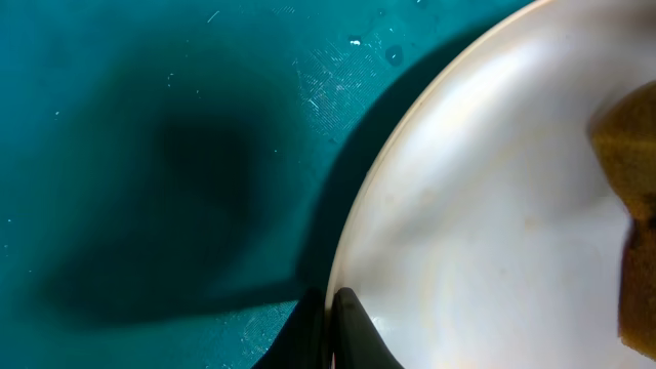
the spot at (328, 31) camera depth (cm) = 9.0
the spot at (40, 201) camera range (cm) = 8.3
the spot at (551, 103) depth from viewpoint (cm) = 10.4
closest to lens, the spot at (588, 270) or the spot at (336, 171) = spot at (336, 171)
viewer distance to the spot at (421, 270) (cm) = 10.4
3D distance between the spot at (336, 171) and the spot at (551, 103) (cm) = 7.2
